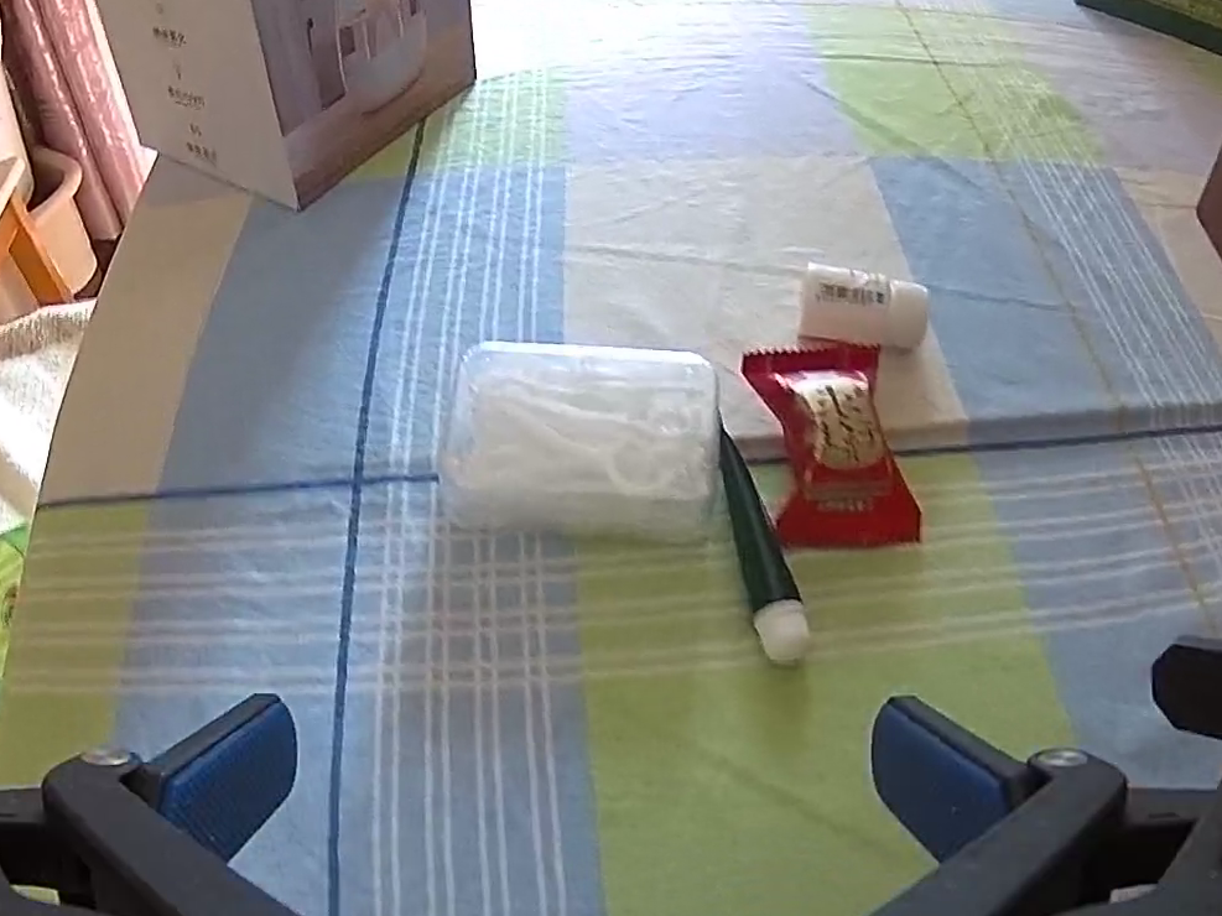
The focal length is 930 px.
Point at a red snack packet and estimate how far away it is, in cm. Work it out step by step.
Location: (853, 500)
Endpoints: (810, 348), (854, 547)
Span in the image = √((854 − 810)² + (547 − 348)²) = 204 px
Real span ≈ 6.8 cm
Distance from the camera = focal length × real span ÷ span in the image = 930 × 6.8 ÷ 204 = 31.0 cm
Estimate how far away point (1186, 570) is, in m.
0.274
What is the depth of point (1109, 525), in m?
0.286
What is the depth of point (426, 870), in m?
0.226
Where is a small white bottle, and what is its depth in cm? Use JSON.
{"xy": [847, 305], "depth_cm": 31.6}
